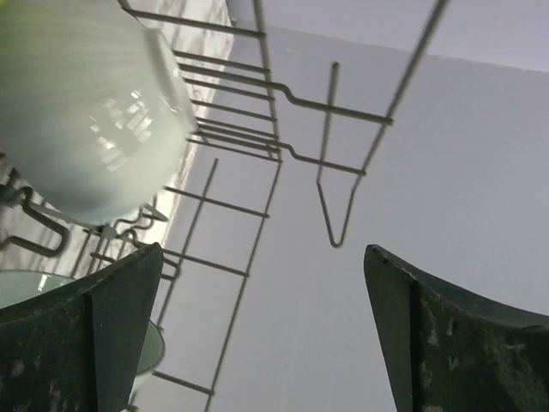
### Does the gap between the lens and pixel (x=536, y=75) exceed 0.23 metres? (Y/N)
Y

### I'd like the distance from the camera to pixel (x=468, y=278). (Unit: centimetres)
50.6

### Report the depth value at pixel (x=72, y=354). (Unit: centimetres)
8.2

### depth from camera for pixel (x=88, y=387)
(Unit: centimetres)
8.9

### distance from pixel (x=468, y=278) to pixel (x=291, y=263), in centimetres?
27.1

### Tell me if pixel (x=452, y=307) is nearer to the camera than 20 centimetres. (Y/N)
Y

